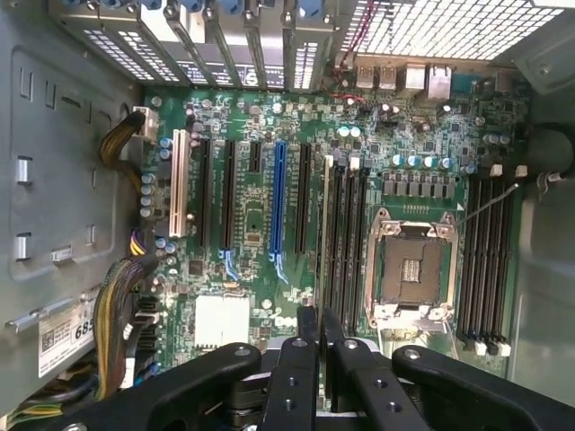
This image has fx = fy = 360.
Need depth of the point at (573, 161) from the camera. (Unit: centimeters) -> About 24.8 cm from the camera.
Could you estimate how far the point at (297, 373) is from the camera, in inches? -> Its depth is about 3.6 in.
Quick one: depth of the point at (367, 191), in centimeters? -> Roughly 29.5 cm.
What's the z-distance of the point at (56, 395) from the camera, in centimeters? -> Looks like 21.9 cm.
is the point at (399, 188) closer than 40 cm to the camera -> yes
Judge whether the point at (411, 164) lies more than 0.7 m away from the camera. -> no
